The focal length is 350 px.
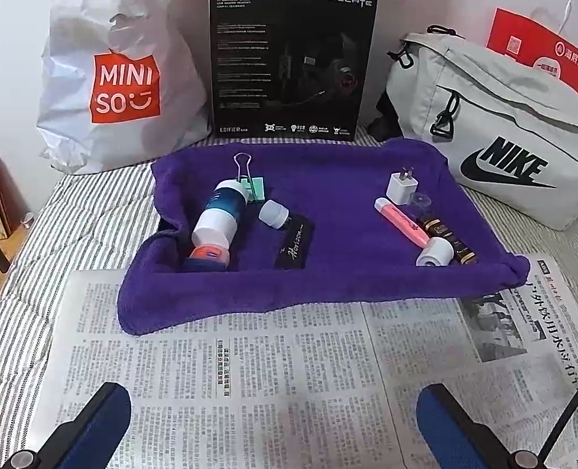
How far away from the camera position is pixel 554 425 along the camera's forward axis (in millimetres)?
197

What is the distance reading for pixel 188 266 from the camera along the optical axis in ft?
0.901

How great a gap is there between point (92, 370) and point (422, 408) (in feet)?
0.784

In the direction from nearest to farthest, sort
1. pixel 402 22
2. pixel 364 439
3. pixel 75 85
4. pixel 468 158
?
pixel 364 439, pixel 75 85, pixel 468 158, pixel 402 22

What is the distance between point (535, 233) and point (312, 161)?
1.081 feet

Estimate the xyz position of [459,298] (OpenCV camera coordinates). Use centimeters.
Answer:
(16.6, 5.6, 30.0)

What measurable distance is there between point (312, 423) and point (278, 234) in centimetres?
18.6

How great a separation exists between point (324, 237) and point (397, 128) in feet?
0.965

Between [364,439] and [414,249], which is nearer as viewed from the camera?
[364,439]

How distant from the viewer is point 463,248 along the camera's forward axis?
33.1 centimetres

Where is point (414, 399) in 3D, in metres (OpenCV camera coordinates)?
(0.096, 0.120, 0.224)

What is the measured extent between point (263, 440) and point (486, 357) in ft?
0.665

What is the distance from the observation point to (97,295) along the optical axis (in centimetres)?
27.2

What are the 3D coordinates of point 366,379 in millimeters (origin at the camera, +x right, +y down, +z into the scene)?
(59, 107, 236)

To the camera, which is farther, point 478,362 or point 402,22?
point 402,22

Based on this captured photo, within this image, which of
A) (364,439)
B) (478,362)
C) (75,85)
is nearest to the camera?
(364,439)

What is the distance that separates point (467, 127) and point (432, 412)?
1.352ft

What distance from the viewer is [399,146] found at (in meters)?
0.440

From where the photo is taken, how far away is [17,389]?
19.8 cm

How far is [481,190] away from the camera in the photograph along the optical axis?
435 mm

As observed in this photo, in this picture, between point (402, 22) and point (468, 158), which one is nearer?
point (468, 158)

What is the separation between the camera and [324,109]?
476 millimetres

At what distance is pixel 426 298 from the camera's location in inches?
11.72
